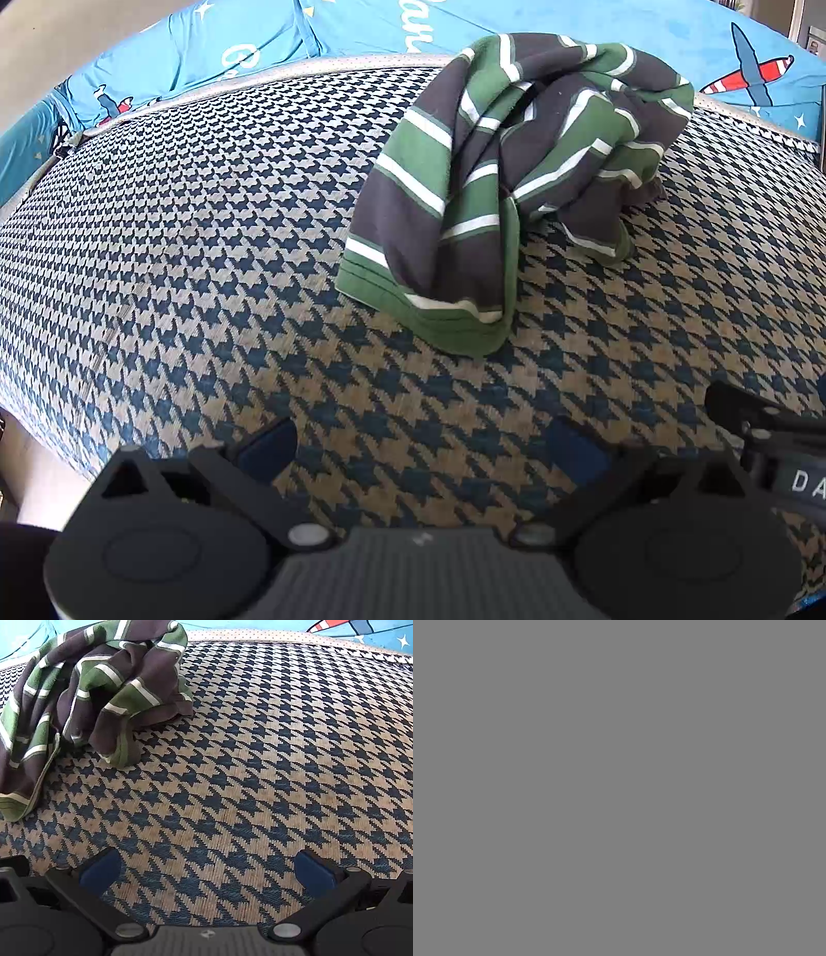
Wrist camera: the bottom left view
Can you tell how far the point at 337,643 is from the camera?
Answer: Approx. 387mm
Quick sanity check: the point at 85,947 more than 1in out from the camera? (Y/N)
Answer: Y
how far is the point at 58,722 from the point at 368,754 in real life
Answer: Approx. 297mm
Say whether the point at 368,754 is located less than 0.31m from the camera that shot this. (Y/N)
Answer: Y
